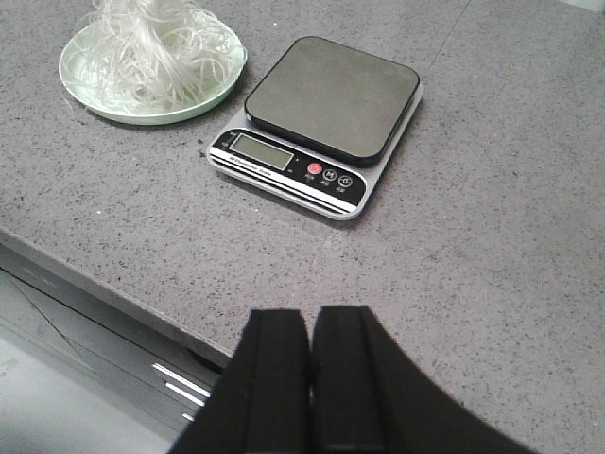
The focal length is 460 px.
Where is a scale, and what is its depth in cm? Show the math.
Pixel: (316, 132)
Endpoints: (255, 88), (389, 157)
Size in pixels = √((389 - 255)² + (157 - 88)²) = 151 px
Real size ≈ 14.0 cm
Distance from the camera = focal length × real size / size in pixels = 460 × 14.0 / 151 = 42.6 cm
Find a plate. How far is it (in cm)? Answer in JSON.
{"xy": [74, 78], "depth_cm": 46.5}
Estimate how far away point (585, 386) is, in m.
0.325
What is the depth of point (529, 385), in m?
0.323
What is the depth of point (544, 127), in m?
0.485
